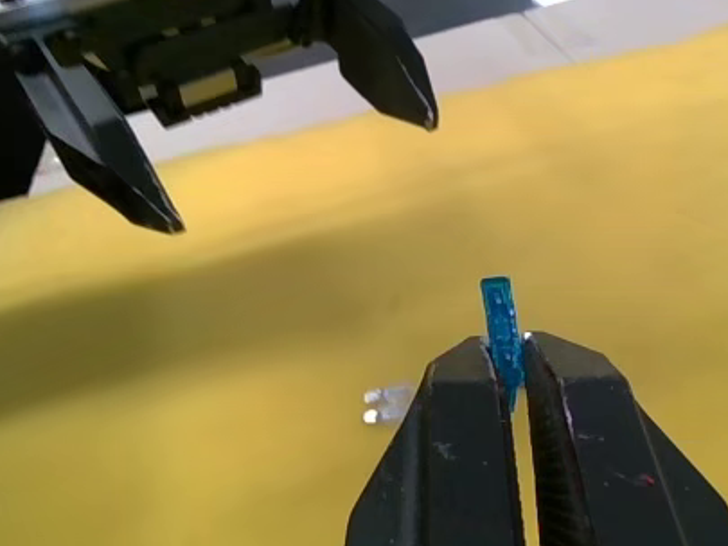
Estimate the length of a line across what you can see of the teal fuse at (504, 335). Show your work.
Actual size ≈ 1.9 cm
Endpoints: (496, 278), (515, 400)
Apparent size = √((515 − 496)² + (400 − 278)²) = 123 px
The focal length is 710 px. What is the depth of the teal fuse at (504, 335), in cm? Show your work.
Depth = focal length × actual size ÷ apparent size = 710 × 1.9 ÷ 123 = 11.0 cm
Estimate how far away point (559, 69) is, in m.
0.471
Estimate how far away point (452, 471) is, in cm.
6.6
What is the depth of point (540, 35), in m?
0.572
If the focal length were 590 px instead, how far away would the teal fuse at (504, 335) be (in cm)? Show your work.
Depth = focal length × actual size ÷ apparent size = 590 × 1.9 ÷ 123 = 9.1 cm
